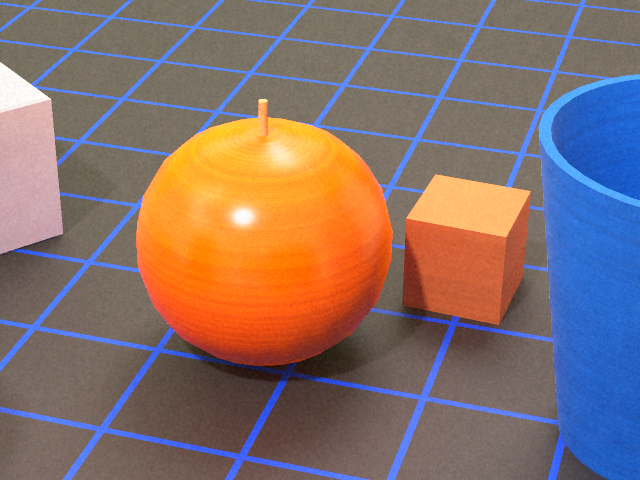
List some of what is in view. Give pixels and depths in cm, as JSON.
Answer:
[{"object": "block", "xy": [465, 248], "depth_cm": 43.7}]

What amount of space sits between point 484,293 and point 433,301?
17 mm

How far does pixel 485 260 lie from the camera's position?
43.6 centimetres

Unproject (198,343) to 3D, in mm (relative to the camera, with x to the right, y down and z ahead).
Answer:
(-34, 29, 407)

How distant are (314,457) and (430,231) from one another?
85 mm

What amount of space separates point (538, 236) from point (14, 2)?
302 mm

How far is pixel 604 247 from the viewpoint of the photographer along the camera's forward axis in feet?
1.120

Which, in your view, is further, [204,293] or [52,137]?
[52,137]

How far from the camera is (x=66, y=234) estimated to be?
0.491 metres

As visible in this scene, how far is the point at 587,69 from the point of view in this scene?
0.615 m

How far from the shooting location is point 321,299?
1.287ft

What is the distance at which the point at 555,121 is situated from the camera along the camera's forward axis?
1.214 feet

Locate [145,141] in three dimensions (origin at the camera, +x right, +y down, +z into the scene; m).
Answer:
(-0.066, -0.037, 0.552)

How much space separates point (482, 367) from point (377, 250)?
0.168ft

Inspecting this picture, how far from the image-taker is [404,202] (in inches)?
20.17

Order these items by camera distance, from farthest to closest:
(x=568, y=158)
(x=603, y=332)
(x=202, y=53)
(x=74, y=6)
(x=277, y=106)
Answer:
(x=74, y=6) → (x=202, y=53) → (x=277, y=106) → (x=568, y=158) → (x=603, y=332)

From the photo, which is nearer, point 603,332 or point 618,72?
point 603,332

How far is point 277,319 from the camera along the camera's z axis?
0.392 m
